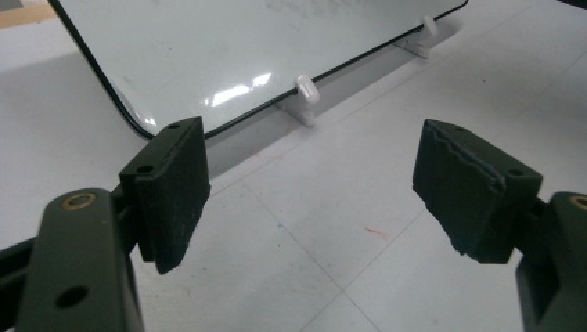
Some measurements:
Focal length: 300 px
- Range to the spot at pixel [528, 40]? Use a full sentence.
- From where the picture was taken, the spot at pixel [528, 40] is about 36.1 centimetres away.
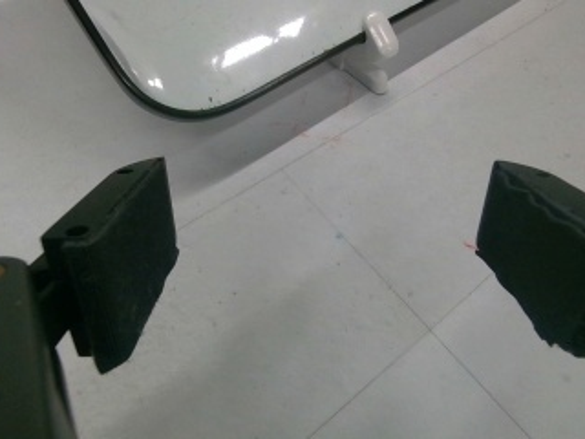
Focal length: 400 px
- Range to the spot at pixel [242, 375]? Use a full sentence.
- From where the picture was taken, the spot at pixel [242, 375] is about 13.7 centimetres away.
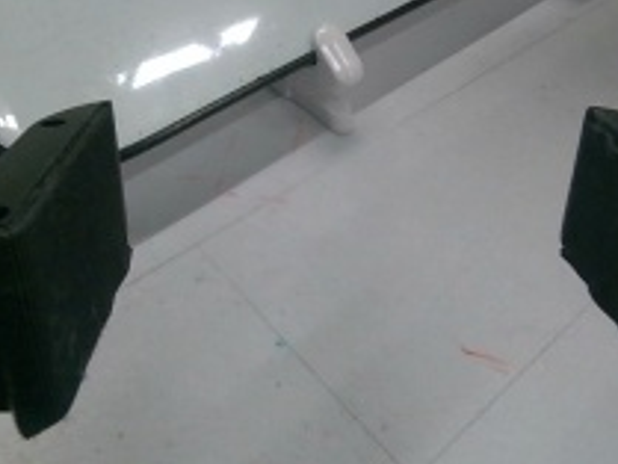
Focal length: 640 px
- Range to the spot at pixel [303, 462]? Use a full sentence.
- From where the picture was taken, the spot at pixel [303, 462] is about 16.1 centimetres away.
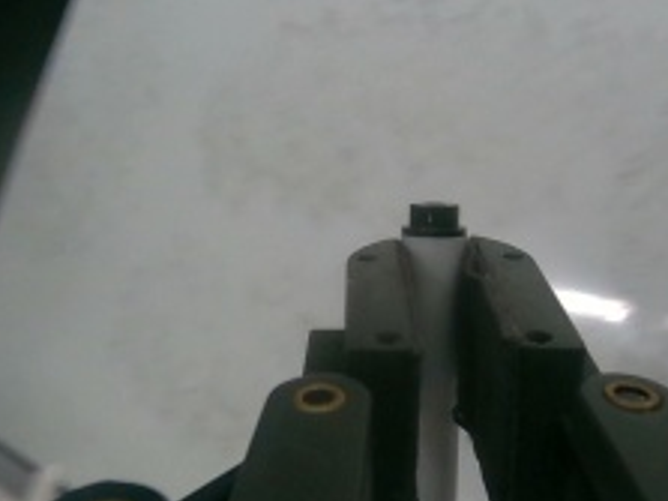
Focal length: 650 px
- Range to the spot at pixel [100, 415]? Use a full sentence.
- From where the picture was taken, the spot at pixel [100, 415] is about 26.5 centimetres away.
